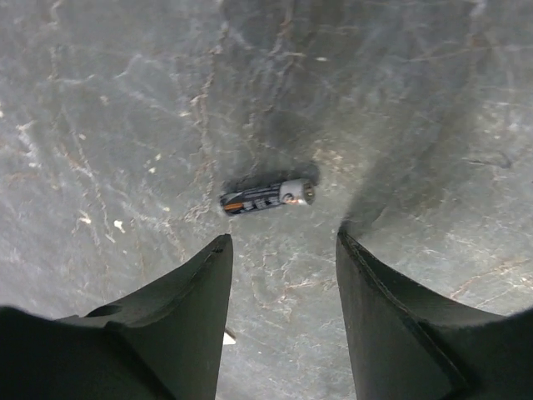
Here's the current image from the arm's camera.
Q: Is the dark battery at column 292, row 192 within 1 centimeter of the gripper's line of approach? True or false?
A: False
